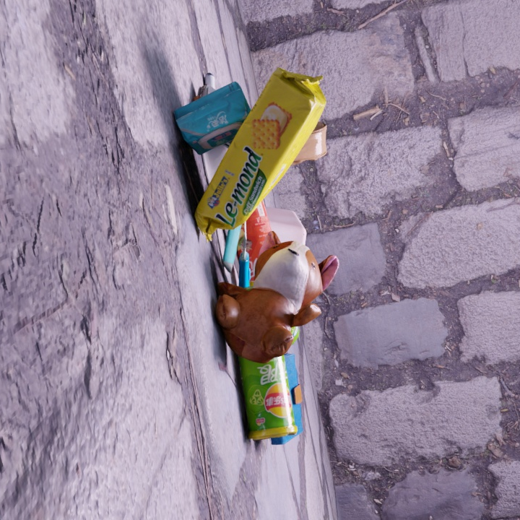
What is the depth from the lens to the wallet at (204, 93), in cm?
101.8
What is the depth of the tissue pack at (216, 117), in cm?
87.7
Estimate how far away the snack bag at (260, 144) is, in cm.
87.4
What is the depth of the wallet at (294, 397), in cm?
105.4
